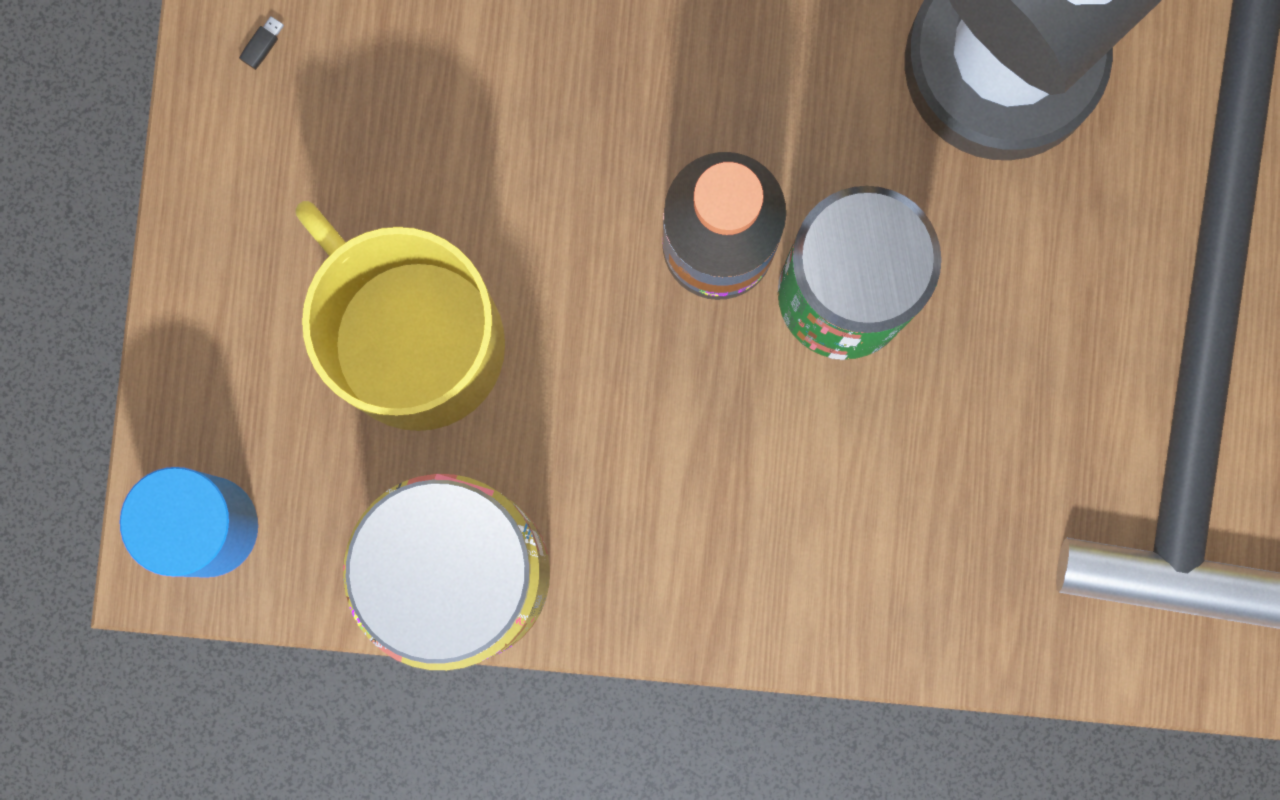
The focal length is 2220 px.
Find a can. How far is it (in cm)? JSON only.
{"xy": [858, 272], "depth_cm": 98.0}
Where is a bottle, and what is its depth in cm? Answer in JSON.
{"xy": [722, 224], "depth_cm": 96.9}
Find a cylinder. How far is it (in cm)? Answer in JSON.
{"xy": [188, 523], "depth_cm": 101.4}
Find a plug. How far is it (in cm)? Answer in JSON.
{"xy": [261, 43], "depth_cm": 110.7}
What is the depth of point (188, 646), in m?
1.991
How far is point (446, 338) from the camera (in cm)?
109.7
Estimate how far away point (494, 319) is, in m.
1.027
